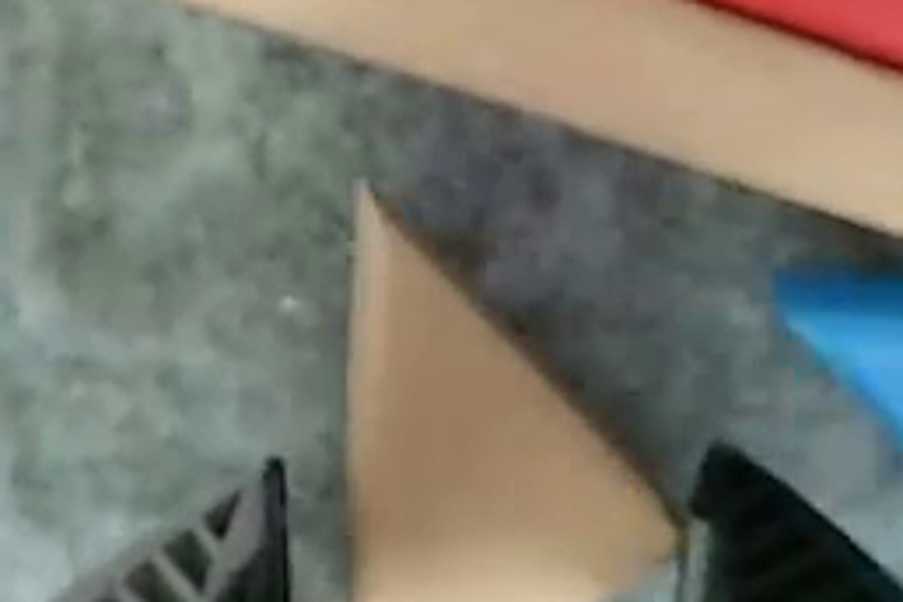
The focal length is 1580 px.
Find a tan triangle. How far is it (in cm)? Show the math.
Location: (463, 526)
Opposite edges: (346, 496), (661, 506)
Size in pixels = sqrt((661 - 346)^2 + (506 - 496)^2) = 315 px
Real size: about 2.3 cm
Distance = focal length * real size / size in pixels = 1580 * 2.3 / 315 = 11.5 cm
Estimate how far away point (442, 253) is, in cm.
11.4
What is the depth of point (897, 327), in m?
0.107
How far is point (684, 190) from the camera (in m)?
0.113
